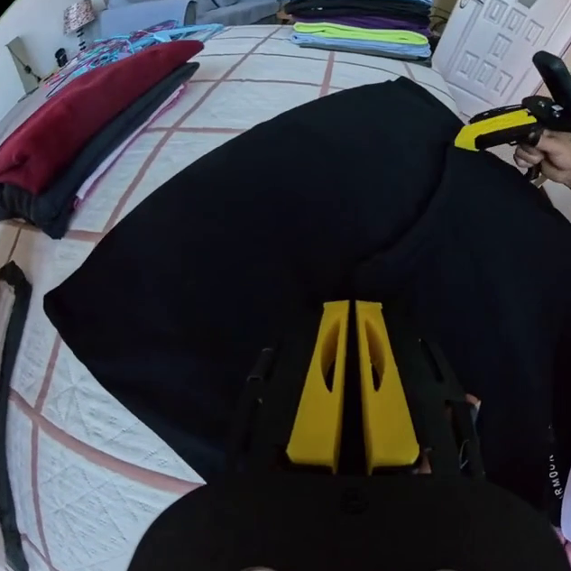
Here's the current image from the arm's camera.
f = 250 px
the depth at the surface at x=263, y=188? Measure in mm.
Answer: roughly 288 millimetres
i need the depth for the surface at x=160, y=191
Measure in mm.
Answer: roughly 297 millimetres
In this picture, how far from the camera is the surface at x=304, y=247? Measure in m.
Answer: roughly 0.251 metres
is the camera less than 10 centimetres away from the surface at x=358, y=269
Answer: no
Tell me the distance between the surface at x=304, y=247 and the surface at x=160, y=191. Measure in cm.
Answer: roughly 20.3 centimetres
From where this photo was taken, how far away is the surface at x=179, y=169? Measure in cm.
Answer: roughly 31.5 centimetres
